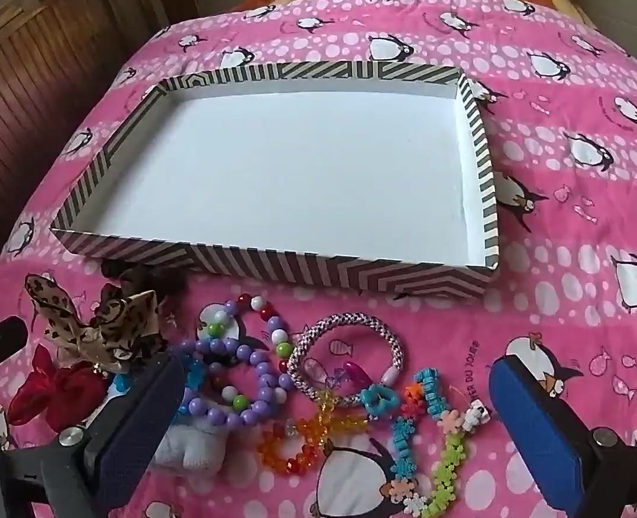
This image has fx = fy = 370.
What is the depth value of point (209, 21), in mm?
Roughly 486 millimeters.
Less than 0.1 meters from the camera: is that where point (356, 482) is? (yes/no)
No.
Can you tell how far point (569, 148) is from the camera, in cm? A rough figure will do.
Roughly 27 centimeters.
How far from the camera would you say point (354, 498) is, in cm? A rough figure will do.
Roughly 16 centimeters.
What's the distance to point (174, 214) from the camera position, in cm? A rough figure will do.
Roughly 28 centimeters.
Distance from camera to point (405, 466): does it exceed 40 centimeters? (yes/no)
No.
